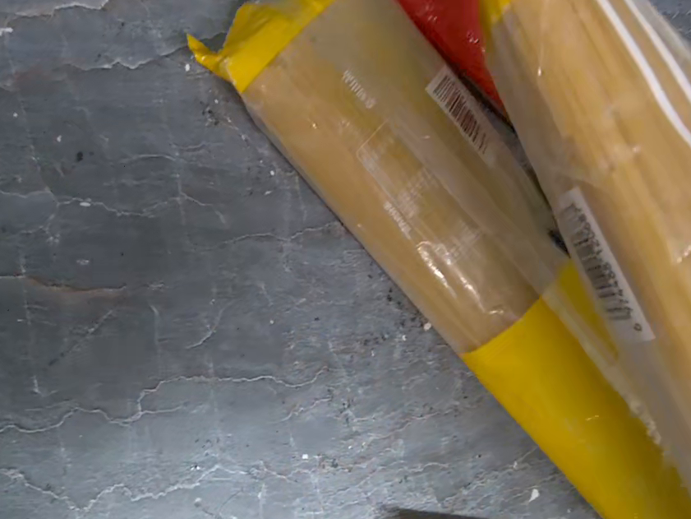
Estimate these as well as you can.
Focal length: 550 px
Input: Where along the depth axis is pixel column 264, row 424, counting from the camera?
Output: 206 mm
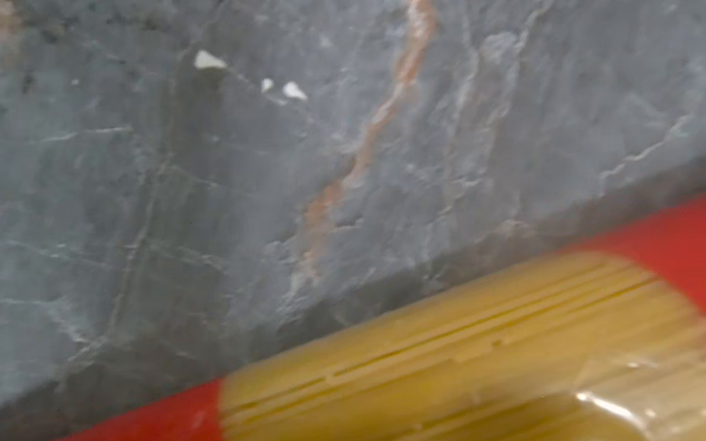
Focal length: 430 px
Input: Where along the depth axis is pixel column 671, row 424, counting from the camera?
Output: 81 mm
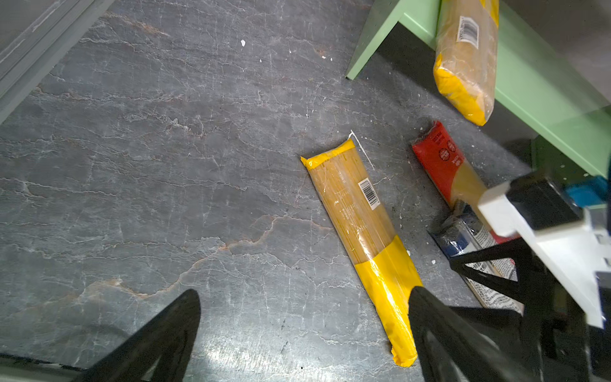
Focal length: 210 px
Input: Where along the depth axis is pixel column 472, row 291, counting from the camera?
Output: 347 mm
